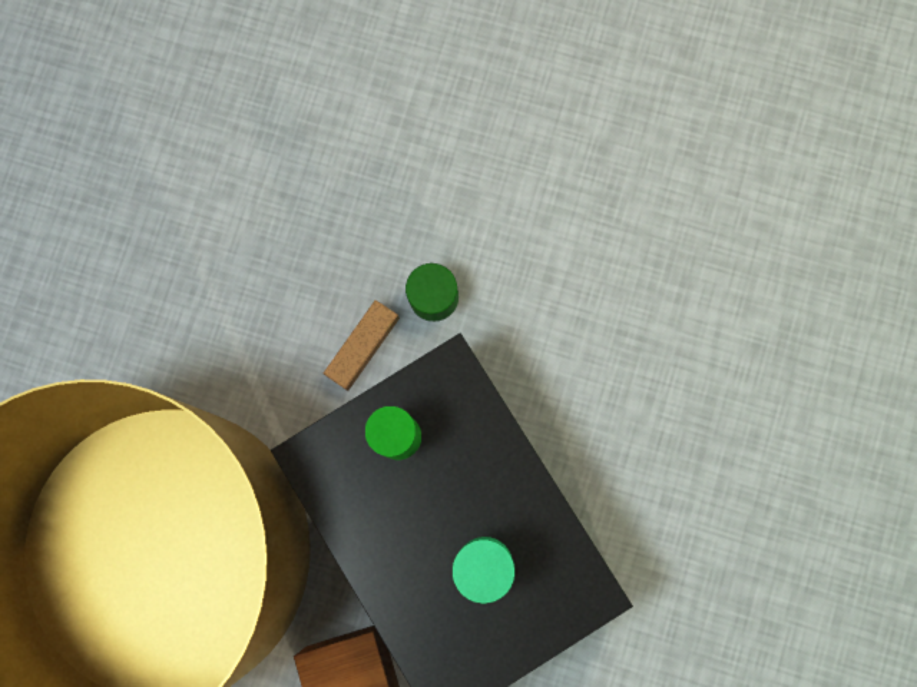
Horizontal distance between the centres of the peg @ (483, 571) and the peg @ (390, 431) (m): 0.077 m
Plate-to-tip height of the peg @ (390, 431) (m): 0.045 m
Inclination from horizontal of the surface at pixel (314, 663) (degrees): 0 deg
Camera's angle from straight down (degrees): 8 deg
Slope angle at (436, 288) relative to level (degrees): 0 deg
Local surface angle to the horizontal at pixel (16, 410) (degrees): 89 deg
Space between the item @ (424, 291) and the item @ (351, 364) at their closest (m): 0.009 m
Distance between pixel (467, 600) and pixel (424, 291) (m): 0.170 m
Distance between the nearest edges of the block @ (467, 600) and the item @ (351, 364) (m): 0.015 m
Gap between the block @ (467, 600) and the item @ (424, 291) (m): 0.021 m
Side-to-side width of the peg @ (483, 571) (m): 0.028 m
